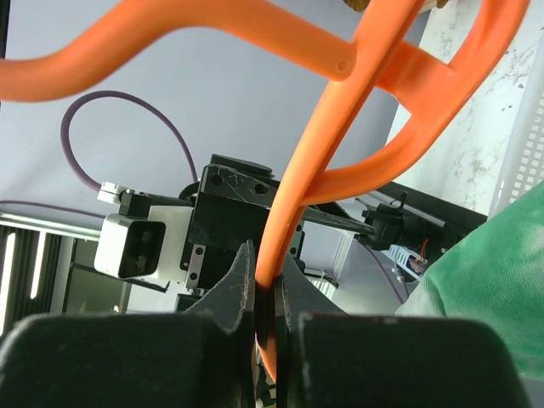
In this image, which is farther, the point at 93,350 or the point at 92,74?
the point at 92,74

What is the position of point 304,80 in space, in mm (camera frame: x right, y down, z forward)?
(89, -325, 865)

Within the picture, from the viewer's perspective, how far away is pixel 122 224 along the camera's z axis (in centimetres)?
22.1

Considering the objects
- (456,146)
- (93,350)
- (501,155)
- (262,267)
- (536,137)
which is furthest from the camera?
(456,146)

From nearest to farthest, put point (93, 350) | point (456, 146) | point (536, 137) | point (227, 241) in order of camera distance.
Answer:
1. point (93, 350)
2. point (227, 241)
3. point (536, 137)
4. point (456, 146)

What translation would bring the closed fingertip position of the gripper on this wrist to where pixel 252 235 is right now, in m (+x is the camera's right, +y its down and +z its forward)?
(-0.012, 0.004, 0.115)

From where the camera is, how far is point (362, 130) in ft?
3.070

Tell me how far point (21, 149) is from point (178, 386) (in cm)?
94.7

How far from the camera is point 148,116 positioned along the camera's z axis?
0.809 m

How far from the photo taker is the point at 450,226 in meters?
0.611

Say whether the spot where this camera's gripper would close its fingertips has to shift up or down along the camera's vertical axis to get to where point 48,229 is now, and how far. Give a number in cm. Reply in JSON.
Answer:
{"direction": "down", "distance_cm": 3.9}

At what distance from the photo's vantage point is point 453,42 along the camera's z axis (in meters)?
0.722

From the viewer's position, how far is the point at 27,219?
0.795 metres

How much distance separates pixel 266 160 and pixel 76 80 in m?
0.836

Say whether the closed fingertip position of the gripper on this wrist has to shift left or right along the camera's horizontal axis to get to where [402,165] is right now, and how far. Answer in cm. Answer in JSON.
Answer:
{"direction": "right", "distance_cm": 3.6}

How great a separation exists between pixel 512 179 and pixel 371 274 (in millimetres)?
462

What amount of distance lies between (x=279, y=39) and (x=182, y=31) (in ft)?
2.738

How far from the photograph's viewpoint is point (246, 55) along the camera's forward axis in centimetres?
81.9

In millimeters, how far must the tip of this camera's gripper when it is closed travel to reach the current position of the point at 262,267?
52

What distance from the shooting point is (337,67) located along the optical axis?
64 mm

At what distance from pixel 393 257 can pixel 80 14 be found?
35.15 inches

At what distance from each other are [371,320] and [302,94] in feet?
2.937

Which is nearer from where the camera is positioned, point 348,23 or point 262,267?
point 262,267

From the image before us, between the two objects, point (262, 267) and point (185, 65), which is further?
point (185, 65)

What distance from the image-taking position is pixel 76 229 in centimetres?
81.8

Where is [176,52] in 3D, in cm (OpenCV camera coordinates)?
(-22.4, -36.3, 78.4)

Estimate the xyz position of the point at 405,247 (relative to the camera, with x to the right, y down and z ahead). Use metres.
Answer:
(0.297, 0.095, 0.731)
